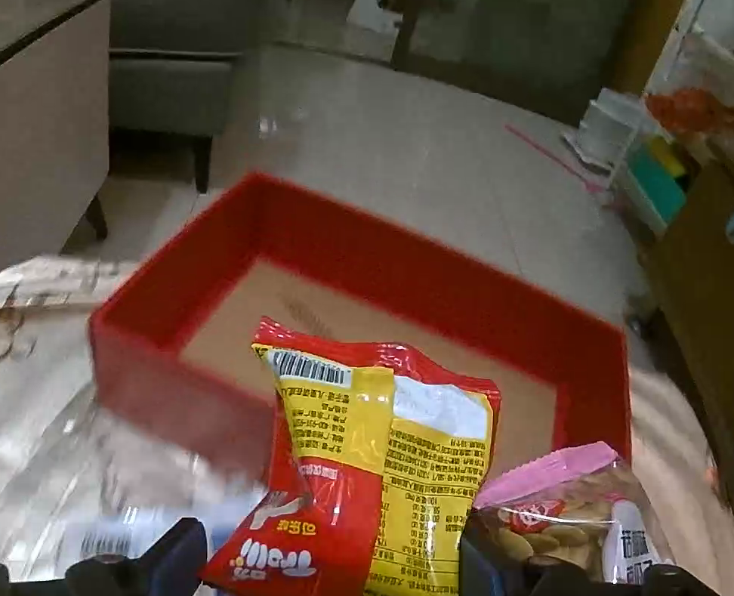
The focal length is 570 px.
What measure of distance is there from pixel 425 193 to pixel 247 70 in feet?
1.510

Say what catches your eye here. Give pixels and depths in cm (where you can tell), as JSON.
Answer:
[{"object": "red box", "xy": [161, 359], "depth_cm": 24.1}, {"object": "pink packet", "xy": [562, 518]}]

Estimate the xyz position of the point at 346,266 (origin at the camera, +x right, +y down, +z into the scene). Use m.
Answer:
(-0.014, -0.023, 0.400)

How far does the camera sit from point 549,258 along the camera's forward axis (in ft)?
3.574

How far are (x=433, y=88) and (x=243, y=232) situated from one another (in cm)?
147.6

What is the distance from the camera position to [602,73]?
171.6 cm

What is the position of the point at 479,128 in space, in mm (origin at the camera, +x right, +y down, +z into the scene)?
(317, -485, 1524)

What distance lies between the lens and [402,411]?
0.142 m

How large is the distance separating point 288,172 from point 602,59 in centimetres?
128.6

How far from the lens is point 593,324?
365 mm

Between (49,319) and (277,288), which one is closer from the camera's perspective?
(49,319)

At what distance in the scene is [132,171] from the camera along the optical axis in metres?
0.936

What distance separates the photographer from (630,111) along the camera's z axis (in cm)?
144.8

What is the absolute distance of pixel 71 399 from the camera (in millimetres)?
285

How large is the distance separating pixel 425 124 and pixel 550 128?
546 mm

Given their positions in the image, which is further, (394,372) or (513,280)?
(513,280)

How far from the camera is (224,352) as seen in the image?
0.341 m

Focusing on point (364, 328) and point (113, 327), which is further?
point (364, 328)
